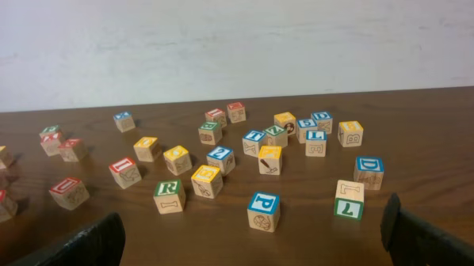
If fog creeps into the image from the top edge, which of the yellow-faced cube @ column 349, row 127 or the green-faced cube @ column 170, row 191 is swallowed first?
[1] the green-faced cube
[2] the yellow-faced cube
2
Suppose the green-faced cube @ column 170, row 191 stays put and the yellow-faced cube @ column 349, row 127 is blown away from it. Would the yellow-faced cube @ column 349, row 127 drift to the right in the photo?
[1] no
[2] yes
2
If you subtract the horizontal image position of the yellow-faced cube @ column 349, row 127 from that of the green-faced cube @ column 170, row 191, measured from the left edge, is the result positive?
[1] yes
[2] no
2
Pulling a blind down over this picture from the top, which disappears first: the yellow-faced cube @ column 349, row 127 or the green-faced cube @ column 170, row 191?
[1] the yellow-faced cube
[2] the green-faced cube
1
